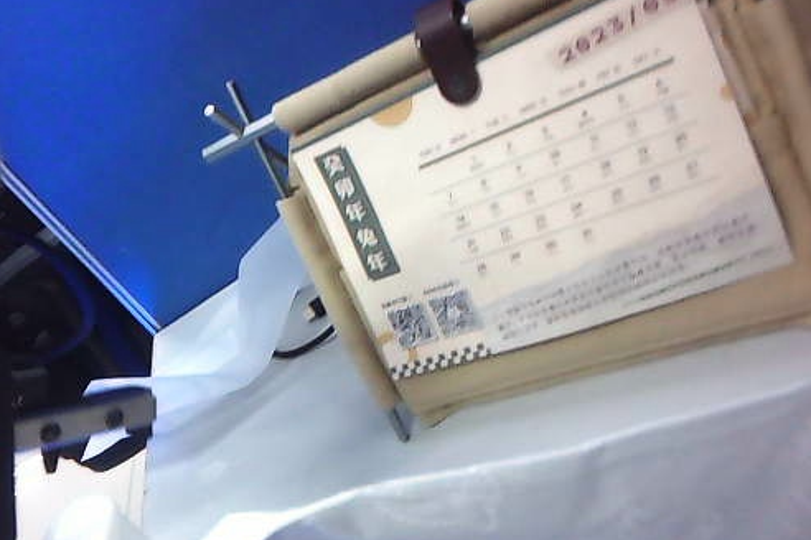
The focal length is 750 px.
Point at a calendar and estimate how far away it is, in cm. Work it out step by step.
Pixel: (594, 193)
Edge pixels: (349, 286), (738, 111)
Size in the image = √((738 - 349)² + (286 - 111)²) = 427 px
Real size ≈ 16.0 cm
Distance from the camera = focal length · real size / size in the image = 750 · 16.0 / 427 = 28.1 cm
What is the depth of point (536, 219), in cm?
28.9
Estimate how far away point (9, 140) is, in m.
0.50
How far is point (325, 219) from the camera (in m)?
0.33
